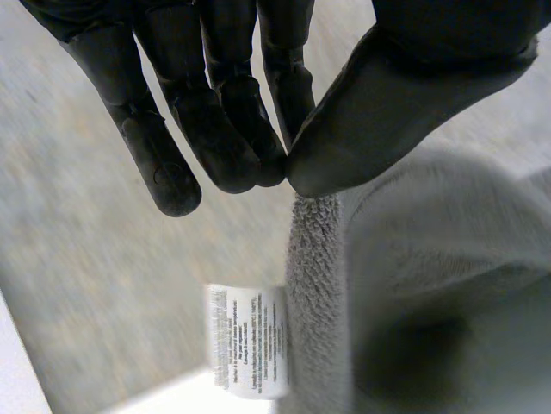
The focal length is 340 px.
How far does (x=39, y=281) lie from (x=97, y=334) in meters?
0.111

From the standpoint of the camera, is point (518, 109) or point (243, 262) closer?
point (243, 262)

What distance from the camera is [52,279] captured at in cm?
48.0

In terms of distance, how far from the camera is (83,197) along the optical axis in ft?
1.605

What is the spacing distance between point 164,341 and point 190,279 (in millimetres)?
102

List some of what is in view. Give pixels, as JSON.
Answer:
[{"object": "small white tag", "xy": [244, 340]}]

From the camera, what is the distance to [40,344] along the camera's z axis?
475mm

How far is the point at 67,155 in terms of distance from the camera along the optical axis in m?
0.484

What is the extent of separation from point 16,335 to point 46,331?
33 mm

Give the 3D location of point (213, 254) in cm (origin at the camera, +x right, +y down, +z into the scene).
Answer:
(-9.8, 6.9, 53.1)

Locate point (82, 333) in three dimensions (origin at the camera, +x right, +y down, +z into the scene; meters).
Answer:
(-0.283, 0.180, 0.488)

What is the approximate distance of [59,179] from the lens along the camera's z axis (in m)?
0.482

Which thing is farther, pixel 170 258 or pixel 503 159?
pixel 503 159

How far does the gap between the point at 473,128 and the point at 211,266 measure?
54.6 cm

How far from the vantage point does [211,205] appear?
1.739ft

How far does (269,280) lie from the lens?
550 mm

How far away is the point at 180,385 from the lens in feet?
1.651
